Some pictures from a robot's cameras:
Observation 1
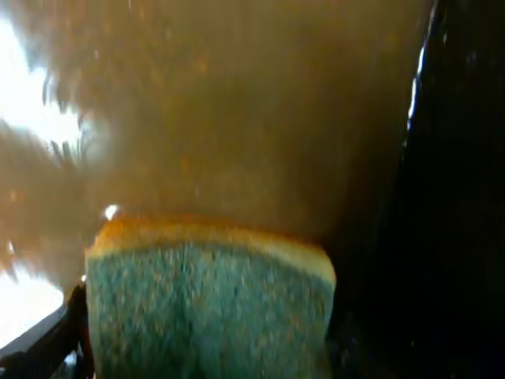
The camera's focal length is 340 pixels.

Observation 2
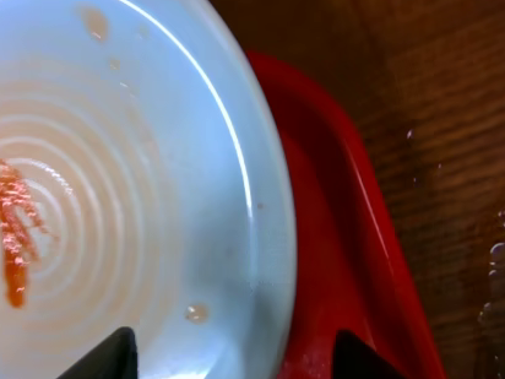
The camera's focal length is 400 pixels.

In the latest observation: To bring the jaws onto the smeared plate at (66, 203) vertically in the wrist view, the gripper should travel 2 centimetres up.
